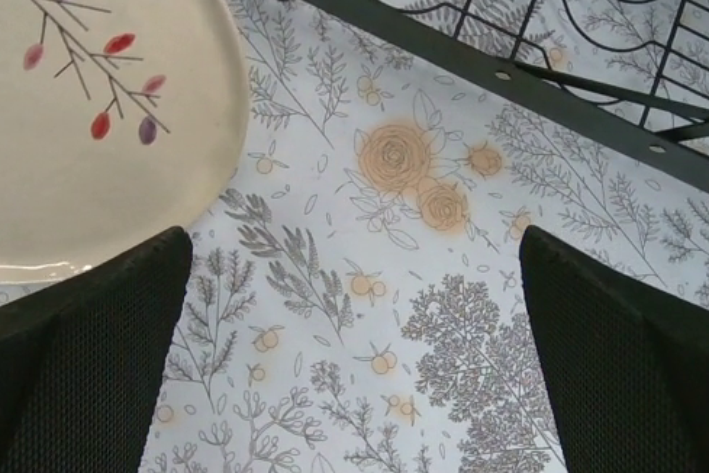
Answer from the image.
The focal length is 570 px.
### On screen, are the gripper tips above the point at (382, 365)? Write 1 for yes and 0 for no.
1.

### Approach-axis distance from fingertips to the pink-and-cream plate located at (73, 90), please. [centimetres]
Something like 9.4 cm.

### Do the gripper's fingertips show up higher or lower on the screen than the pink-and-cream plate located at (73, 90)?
The gripper's fingertips are lower in the picture.

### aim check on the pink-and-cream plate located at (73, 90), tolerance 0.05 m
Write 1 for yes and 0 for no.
0

